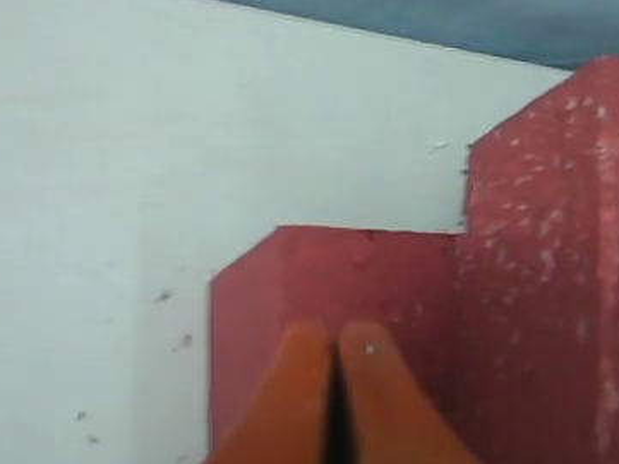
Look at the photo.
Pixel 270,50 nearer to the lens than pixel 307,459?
no
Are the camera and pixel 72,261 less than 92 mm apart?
no
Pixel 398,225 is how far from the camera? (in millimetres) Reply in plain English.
The photo places pixel 398,225 at a depth of 254 mm.
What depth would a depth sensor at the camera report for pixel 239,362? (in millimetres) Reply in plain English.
The depth of pixel 239,362 is 190 mm.
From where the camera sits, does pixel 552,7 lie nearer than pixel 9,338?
no
